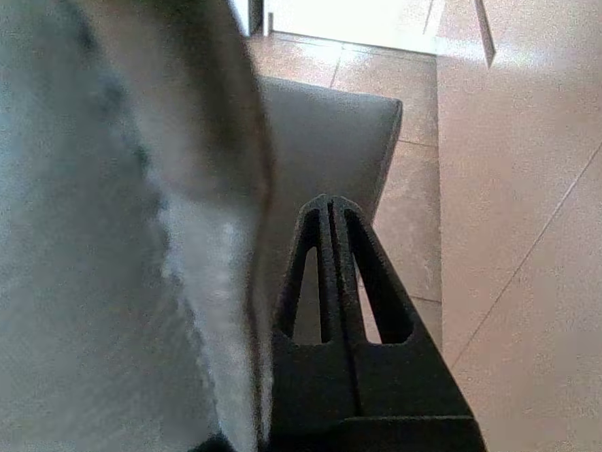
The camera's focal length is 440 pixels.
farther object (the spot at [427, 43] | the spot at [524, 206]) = the spot at [427, 43]
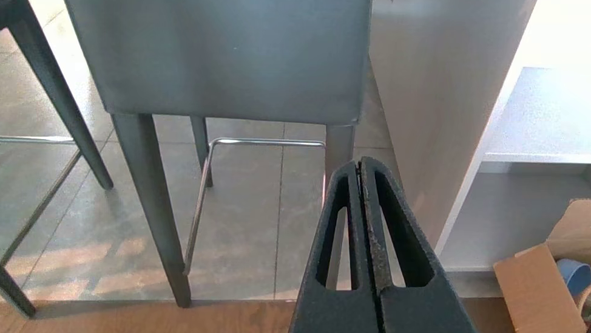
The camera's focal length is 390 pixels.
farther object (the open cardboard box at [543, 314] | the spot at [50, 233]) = the spot at [50, 233]
